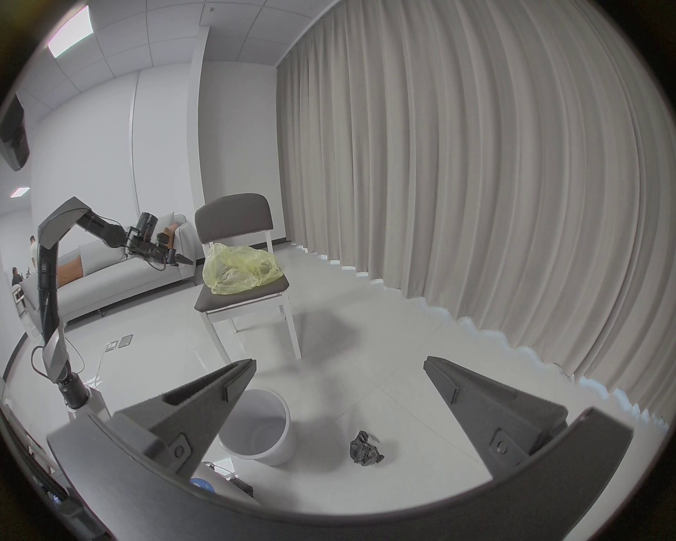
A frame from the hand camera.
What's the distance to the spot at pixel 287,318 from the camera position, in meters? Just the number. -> 0.781
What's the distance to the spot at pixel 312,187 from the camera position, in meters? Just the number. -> 1.943
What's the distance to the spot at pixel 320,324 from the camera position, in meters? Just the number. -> 1.132
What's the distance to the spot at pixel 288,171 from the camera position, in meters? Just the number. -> 2.343
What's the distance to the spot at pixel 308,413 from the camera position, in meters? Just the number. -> 0.616
